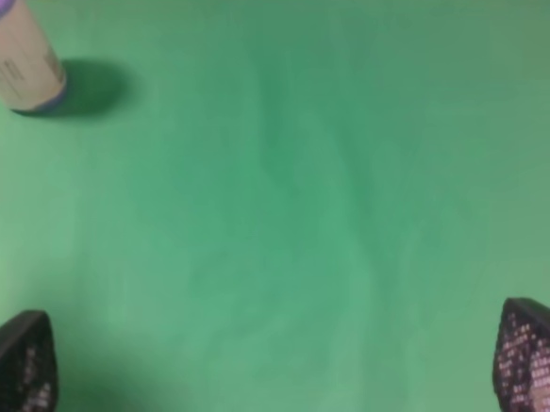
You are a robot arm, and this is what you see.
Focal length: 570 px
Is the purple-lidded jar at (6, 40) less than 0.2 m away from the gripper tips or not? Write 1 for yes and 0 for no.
0
